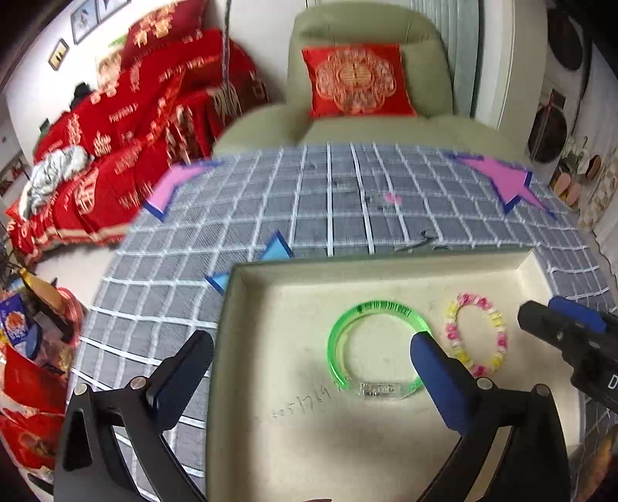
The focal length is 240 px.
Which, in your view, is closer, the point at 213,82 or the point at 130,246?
the point at 130,246

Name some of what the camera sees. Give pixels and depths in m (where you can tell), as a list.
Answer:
- red cushion (357,80): 0.683 m
- shallow cream tray (386,262): 0.179 m
- clear green bangle (335,347)
- pink heart (393,199): 0.267 m

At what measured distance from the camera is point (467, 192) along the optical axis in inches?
10.72

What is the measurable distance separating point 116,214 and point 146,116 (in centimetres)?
65.1

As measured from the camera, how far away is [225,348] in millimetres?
148

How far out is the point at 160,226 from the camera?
27.8 centimetres

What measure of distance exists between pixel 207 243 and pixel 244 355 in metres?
0.14

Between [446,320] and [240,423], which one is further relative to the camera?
[446,320]

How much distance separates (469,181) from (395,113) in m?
0.61

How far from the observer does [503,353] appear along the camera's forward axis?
0.14 m

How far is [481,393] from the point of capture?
5.6 cm

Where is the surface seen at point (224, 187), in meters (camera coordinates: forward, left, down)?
(0.315, 0.125, -0.111)

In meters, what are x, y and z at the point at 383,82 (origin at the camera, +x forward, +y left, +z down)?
(0.674, -0.271, -0.685)

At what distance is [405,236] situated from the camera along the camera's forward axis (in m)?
0.23

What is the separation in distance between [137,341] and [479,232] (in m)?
0.38

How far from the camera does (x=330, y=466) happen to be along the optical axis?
0.373 ft

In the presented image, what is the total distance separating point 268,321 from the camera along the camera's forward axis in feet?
0.60

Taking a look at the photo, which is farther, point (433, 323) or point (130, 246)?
point (130, 246)
